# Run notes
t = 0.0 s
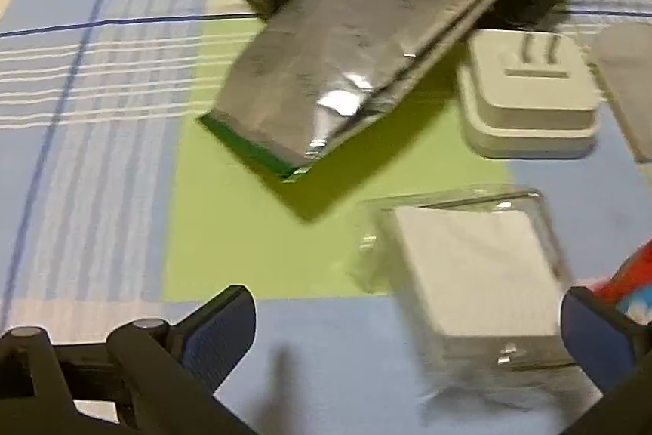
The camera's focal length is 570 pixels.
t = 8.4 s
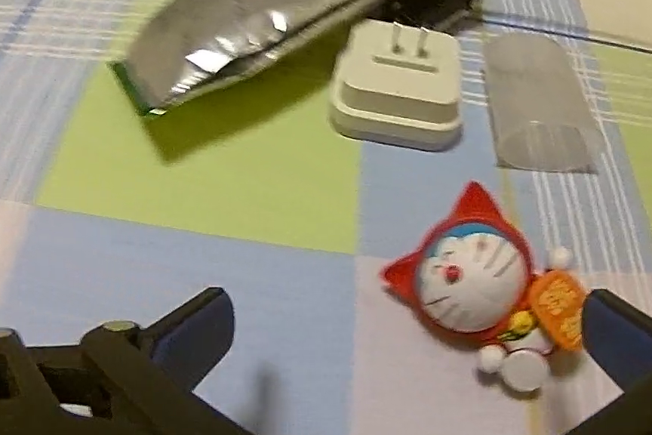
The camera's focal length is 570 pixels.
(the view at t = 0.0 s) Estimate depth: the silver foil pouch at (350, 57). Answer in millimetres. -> The silver foil pouch at (350, 57) sits about 227 millimetres away.
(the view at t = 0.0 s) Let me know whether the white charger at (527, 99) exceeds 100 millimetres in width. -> no
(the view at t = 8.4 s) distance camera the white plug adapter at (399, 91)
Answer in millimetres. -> About 259 millimetres from the camera.
